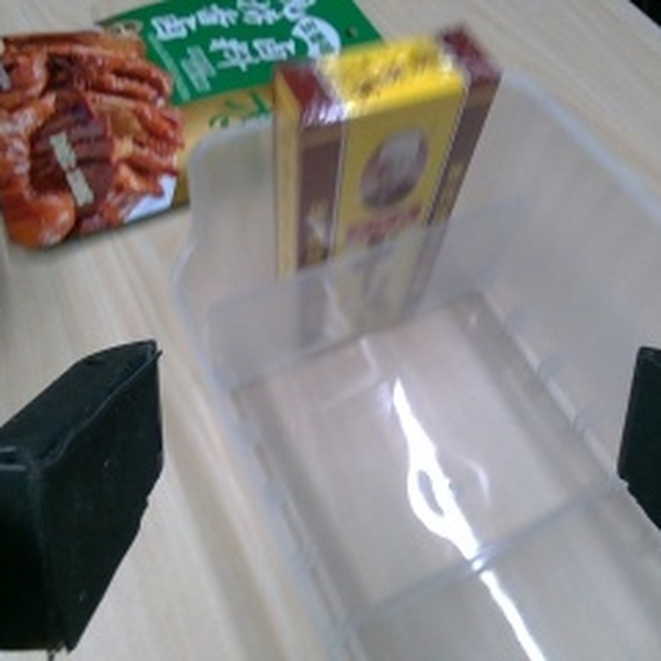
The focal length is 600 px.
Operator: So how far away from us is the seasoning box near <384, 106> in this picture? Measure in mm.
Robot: Estimated at 152 mm.
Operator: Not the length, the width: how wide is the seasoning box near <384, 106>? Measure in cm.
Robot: About 6.2 cm.
